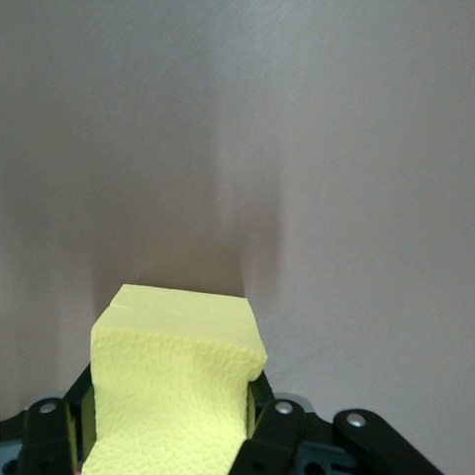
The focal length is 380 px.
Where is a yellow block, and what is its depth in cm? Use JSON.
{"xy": [178, 355], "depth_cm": 13.0}
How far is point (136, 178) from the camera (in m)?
0.184
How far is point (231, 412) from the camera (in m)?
0.133
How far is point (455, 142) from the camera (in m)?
0.182
